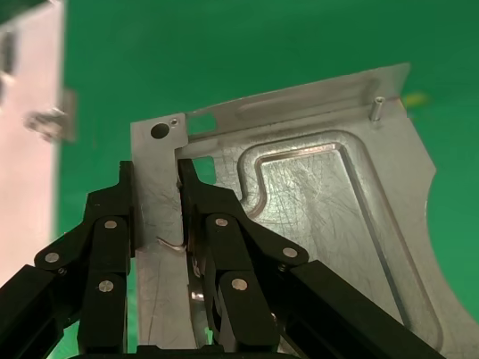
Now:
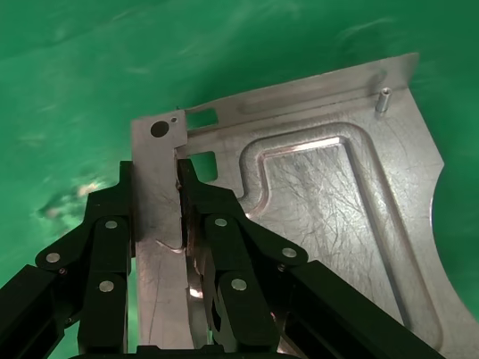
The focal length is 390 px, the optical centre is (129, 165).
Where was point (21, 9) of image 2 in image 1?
[97, 154]
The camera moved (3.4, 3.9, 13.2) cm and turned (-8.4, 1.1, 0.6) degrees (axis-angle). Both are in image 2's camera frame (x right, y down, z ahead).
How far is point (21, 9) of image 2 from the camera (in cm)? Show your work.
In image 1: (97, 154)
Lens distortion: small
Corrected for the turn = (97, 154) rotated by (8.4, -1.1, -0.6) degrees = (88, 96)
Disparity in y = 96 - 9 = 87 px
Pixels from centre = 96 - 165 = -69 px
Depth = (focal length * move down - pixels from centre * move ahead) / disparity = (390 * 3.9 - (-69) * 13.2) / 87 = (1521 - (-910.8)) / 87 = 2431.8 / 87 = 28.0 cm
